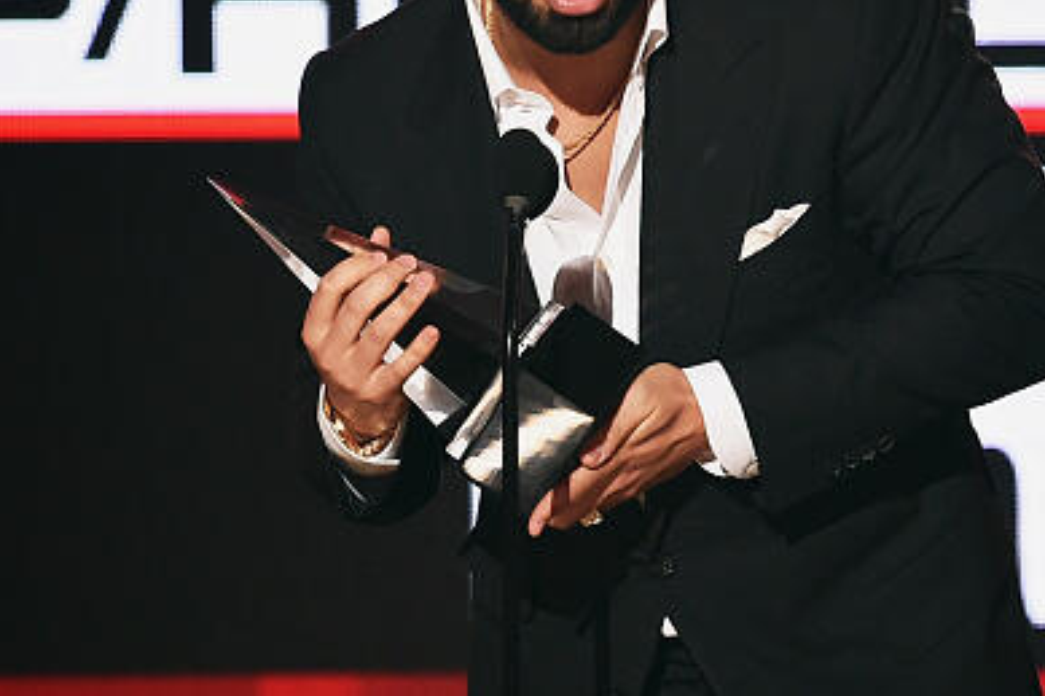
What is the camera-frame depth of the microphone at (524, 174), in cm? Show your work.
Edge pixels: (524, 128), (528, 221)
True size across the view ≈ 5.9 cm
Size in the image = √((528 − 524)² + (221 − 128)²) = 93 px
Focal length ≈ 16480 px
Distance from the camera = focal length × true size ÷ size in the image = 16480 × 5.9 ÷ 93 = 1045.5 cm
